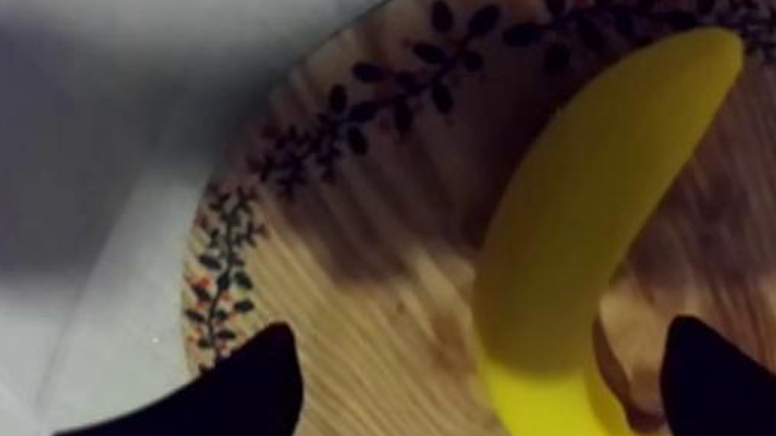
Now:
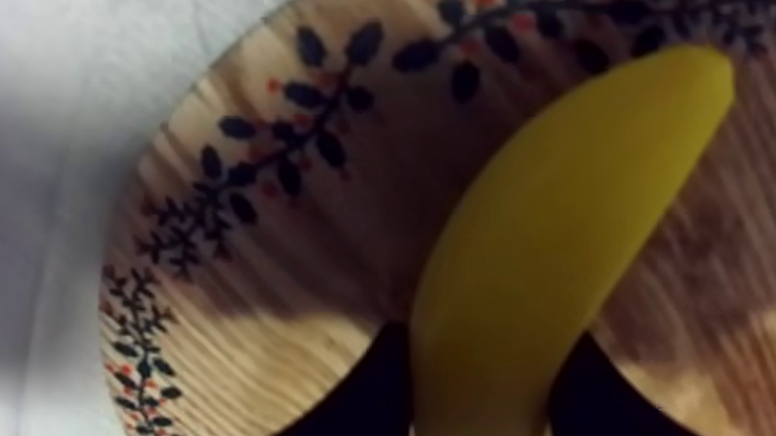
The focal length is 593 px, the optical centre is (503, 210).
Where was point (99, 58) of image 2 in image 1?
[239, 2]
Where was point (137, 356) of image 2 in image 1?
[220, 268]
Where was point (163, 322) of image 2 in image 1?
[254, 237]
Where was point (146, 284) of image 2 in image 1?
[248, 201]
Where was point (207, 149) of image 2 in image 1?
[336, 87]
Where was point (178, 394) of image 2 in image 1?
[250, 307]
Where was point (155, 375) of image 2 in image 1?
[232, 288]
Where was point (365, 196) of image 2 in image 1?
[461, 140]
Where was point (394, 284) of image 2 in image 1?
[469, 217]
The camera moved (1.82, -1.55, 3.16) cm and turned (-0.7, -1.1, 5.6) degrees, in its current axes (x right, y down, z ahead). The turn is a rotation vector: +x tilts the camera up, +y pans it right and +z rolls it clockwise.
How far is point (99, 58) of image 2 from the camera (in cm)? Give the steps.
Match in image 1: (239, 2)
Lens distortion: too large to triangulate
Estimated depth ≈ 10.5 cm
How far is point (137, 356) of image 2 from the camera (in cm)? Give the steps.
Match in image 1: (220, 268)
Lens distortion: too large to triangulate
Estimated depth ≈ 13.3 cm
